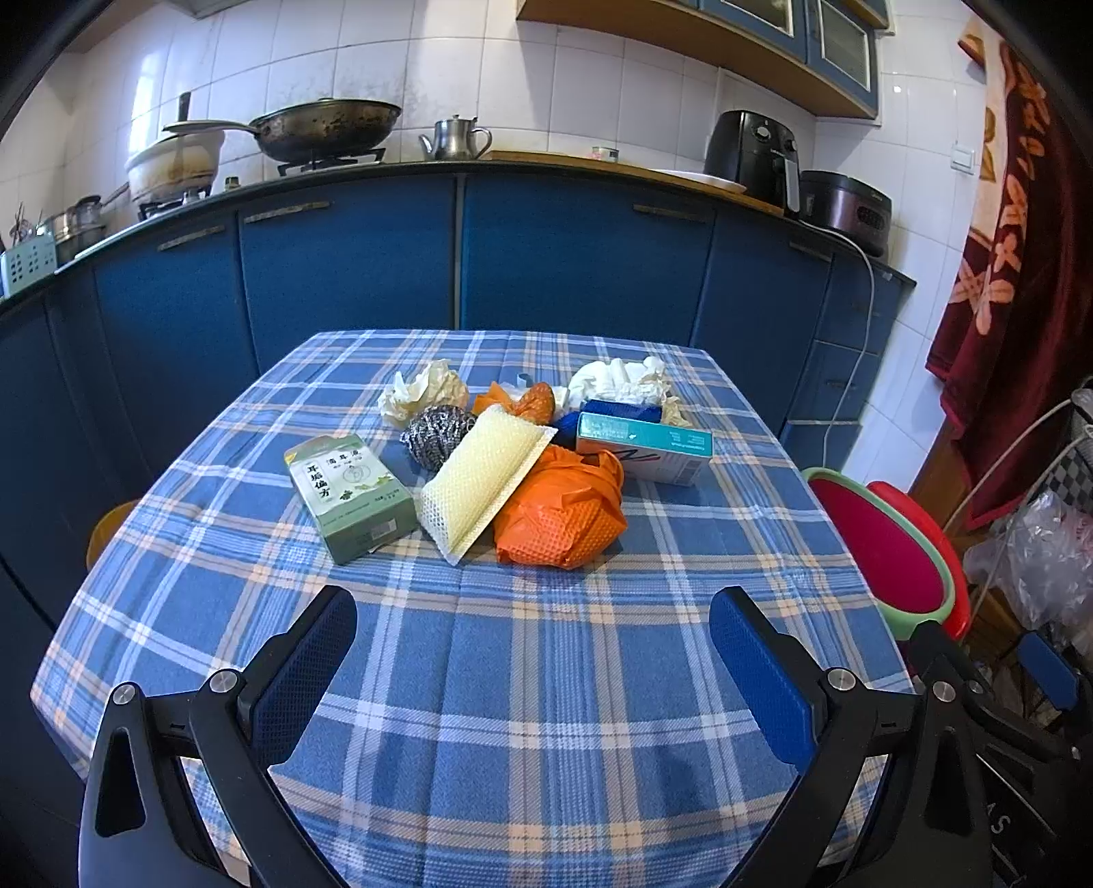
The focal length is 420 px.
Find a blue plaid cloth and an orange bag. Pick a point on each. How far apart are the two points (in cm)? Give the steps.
Blue plaid cloth: at (510, 726), depth: about 15.5 cm
Orange bag: at (563, 513), depth: about 21.3 cm
Gap across the image: about 9.0 cm
Depth gap = 21.3 - 15.5 = 5.8 cm
Distance = sqrt(gap across the image^2 + depth gap^2) = sqrt(9.0^2 + 5.8^2) = 10.7 cm
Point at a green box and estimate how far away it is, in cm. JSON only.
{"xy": [358, 504], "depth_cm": 21.9}
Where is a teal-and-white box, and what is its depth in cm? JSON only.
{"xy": [654, 451], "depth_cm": 26.0}
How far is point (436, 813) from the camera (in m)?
0.119
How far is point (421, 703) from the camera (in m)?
0.158
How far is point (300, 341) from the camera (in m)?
0.627
